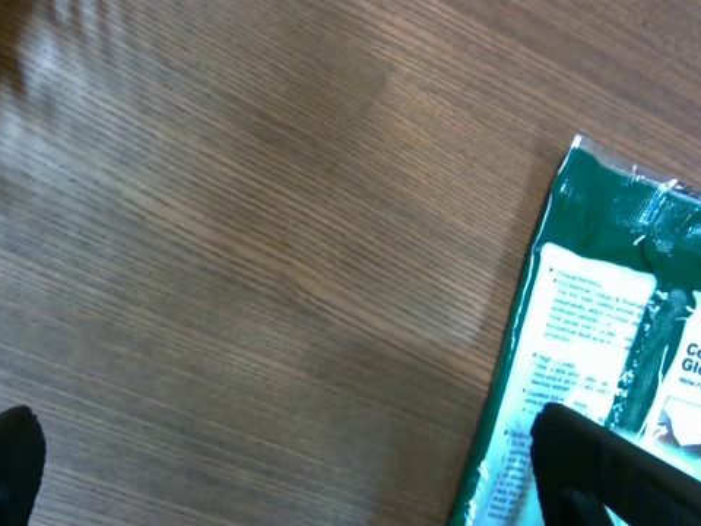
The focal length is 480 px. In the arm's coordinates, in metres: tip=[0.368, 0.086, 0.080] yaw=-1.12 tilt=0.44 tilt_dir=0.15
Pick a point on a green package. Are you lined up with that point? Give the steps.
Green package: at (631, 328)
Where the gripper would land: (255, 339)
Offset right in the picture: about 0.161 m
Offset up in the picture: about 0.003 m
Picture right, in the arm's axes = (cos(yaw), sin(yaw)) = (cos(-1.12), sin(-1.12)) = (0.436, -0.900)
Picture up, in the arm's axes = (-sin(yaw), cos(yaw)) = (0.900, 0.436)
Move = offset right * picture right + offset up * picture up = 0.161 * (0.436, -0.900) + 0.003 * (0.900, 0.436) = (0.073, -0.144) m
Goal = tip + move = (0.368, 0.086) + (0.073, -0.144) = (0.441, -0.058) m
Distance to move = sqrt(0.073^2 + (-0.144)^2) = 0.161 m
Lined up (within 0.02 m)? 0.161 >= 0.02, so no
